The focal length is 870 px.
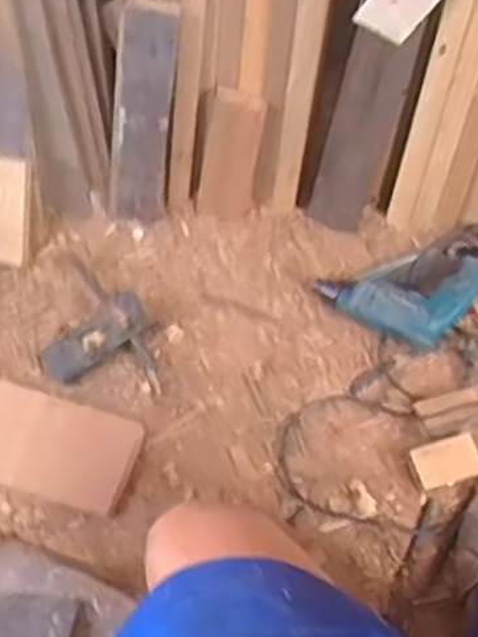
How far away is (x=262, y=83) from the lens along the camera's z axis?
1302mm

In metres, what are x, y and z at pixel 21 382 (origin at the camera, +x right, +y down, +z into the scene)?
(-0.336, 0.099, 1.337)

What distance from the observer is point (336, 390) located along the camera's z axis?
1.355 m

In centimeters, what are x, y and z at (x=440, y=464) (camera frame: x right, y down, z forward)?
(29.9, 21.7, 129.7)

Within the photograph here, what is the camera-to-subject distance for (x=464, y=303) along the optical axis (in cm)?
135.7

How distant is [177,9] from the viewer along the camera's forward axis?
48.10 inches

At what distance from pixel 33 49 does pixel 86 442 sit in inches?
23.69

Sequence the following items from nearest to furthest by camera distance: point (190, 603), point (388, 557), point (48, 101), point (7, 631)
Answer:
1. point (190, 603)
2. point (7, 631)
3. point (388, 557)
4. point (48, 101)

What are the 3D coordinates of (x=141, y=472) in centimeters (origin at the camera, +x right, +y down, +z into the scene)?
(-14.7, 23.4, 131.2)

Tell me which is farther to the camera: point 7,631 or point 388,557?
point 388,557

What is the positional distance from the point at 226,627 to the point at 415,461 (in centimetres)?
81.9

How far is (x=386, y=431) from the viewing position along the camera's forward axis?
4.330 ft

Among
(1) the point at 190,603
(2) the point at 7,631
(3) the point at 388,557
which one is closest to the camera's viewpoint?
(1) the point at 190,603

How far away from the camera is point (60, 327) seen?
1.386 meters

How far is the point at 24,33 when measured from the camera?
4.375ft

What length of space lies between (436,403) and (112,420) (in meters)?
0.487

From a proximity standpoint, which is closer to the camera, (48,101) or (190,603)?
(190,603)

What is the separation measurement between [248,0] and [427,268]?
1.624ft

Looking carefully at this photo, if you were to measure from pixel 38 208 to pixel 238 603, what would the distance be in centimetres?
100.7

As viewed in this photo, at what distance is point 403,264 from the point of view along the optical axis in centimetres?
137.3

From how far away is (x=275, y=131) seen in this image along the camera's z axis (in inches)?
53.70

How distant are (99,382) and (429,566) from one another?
1.852ft
